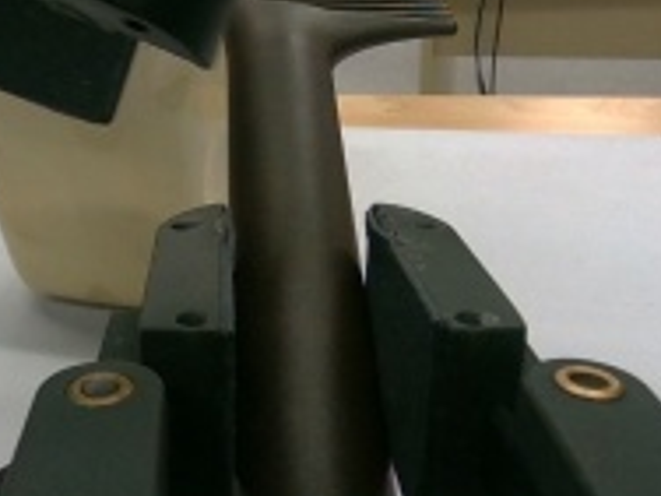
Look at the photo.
How far off is the spot at 634,216 from the spot at 283,357?
[A] 28 cm [B] 15 cm
[A]
For this image, is the camera closer to the spot at 634,216 or not, when compared with the spot at 627,307?
[A] No [B] Yes
[A]
Compare the spot at 314,416 with the spot at 290,33: which one is closer to the camera?
[A] the spot at 314,416 [B] the spot at 290,33
[A]
What distance separates the spot at 283,167 from the camera?
[A] 20 cm [B] 10 cm [C] 92 cm [D] 43 cm
[B]
Range to the spot at 349,455?
[A] 1 cm [B] 8 cm [C] 2 cm [D] 4 cm
[B]
